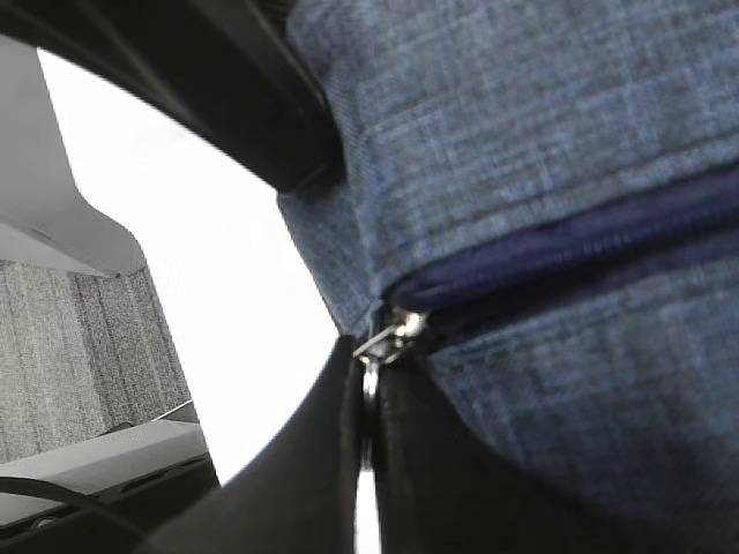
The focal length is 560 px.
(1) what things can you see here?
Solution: blue fabric item with a zipper, dark gripper fingers, white surface, grey carpet, black cable
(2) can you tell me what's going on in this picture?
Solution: a dark gripper is at the metal zipper pull on a blue woven fabric item, with a white surface and grey carpet behind it.
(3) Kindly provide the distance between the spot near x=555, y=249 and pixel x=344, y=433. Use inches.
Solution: It comes to 1.7 inches.
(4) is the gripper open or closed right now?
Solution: closed or nearly closed
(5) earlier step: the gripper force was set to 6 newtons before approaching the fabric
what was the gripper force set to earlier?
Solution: it was set to 6 newtons.
